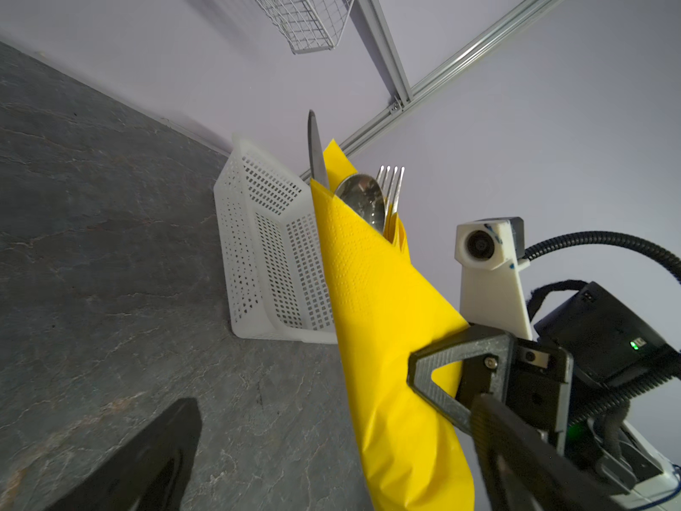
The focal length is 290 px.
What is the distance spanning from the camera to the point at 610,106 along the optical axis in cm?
61.4

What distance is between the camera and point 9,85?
0.984 feet

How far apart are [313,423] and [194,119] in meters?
0.565

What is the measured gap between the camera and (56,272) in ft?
0.866

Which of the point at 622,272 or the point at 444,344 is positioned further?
the point at 622,272

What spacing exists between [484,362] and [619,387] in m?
0.126

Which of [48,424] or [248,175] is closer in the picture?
[48,424]

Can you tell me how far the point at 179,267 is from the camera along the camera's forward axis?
1.266ft

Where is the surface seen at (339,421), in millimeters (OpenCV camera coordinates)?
(-4, 288, 537)

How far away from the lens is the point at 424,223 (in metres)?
0.757

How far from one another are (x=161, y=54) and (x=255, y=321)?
0.409m

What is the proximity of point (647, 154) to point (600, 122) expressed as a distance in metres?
0.102

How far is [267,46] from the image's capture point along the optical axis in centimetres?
49.8

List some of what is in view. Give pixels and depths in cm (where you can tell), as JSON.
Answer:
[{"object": "fork", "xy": [393, 185], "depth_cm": 15.6}, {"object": "pocket", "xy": [380, 310], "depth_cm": 14.6}, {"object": "knife", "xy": [316, 150]}, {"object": "spoon", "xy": [361, 199], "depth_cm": 14.8}, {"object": "white basket", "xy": [269, 247]}]

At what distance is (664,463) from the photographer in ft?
0.860

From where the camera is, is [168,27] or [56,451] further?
[168,27]

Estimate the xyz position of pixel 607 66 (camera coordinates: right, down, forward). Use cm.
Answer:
(55.9, -37.2, 62.0)

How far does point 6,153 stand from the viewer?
27.1 centimetres
